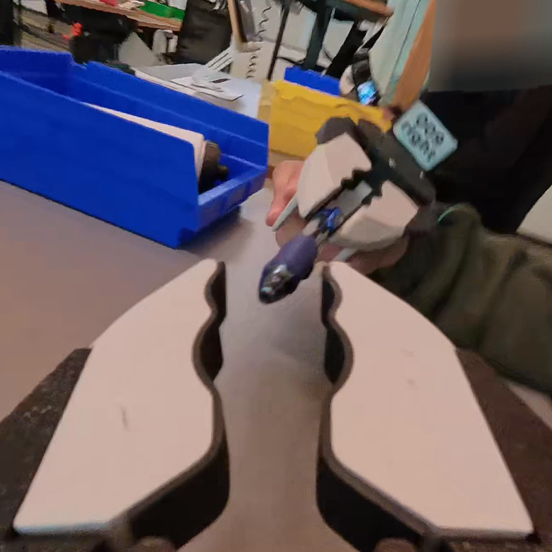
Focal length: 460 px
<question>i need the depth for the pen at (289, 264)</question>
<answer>Approximately 17.2 cm</answer>
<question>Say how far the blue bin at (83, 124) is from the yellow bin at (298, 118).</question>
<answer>Approximately 50.0 cm</answer>
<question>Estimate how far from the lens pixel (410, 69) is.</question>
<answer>Approximately 362.1 cm</answer>
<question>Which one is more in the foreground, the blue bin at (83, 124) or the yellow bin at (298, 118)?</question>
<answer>The blue bin</answer>
